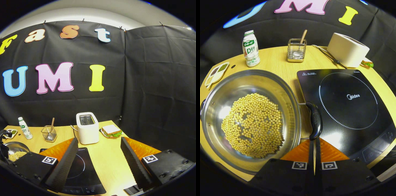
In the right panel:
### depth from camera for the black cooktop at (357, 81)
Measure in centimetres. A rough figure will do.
23 centimetres.

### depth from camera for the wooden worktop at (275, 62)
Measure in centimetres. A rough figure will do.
36 centimetres.

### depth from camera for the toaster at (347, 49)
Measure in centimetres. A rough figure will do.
27 centimetres.

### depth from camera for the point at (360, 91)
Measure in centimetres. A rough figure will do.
21 centimetres.

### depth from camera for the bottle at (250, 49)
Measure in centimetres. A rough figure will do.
25 centimetres.

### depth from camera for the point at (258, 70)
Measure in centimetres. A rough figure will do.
20 centimetres.

